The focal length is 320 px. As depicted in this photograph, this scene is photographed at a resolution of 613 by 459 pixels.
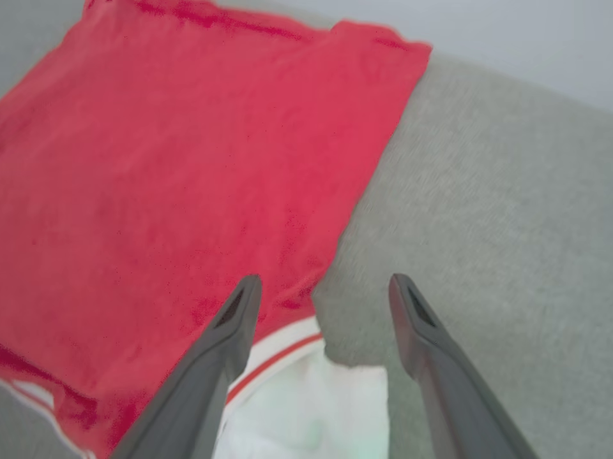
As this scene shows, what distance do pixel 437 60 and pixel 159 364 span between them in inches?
14.01

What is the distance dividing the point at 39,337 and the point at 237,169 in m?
0.18

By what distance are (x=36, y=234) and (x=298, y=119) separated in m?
0.22

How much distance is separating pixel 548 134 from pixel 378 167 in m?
0.16

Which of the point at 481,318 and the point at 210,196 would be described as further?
the point at 210,196

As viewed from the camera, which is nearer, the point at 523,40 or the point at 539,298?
the point at 539,298

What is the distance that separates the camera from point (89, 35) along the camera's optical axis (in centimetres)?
32.5

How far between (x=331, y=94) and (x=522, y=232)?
0.19 meters

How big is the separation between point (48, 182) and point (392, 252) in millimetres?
273

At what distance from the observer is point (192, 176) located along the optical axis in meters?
0.25

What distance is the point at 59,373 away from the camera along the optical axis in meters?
0.20

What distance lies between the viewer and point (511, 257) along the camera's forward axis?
0.718 ft

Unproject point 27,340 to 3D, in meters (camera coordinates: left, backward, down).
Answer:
(0.184, -0.211, 0.074)

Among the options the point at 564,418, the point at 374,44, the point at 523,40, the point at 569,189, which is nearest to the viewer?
the point at 564,418

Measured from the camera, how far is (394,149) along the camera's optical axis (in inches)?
10.25

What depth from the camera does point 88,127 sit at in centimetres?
27.5

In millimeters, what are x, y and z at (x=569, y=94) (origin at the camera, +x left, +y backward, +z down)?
(-342, -395, -177)

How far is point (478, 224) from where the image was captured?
230mm

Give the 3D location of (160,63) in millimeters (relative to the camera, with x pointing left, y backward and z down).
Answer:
(142, -311, -162)

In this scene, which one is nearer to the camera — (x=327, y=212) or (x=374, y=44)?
(x=327, y=212)

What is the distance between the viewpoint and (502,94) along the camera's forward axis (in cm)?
29.6

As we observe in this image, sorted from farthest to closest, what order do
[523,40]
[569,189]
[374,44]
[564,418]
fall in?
[523,40] > [374,44] > [569,189] > [564,418]

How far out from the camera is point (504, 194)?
0.790 feet
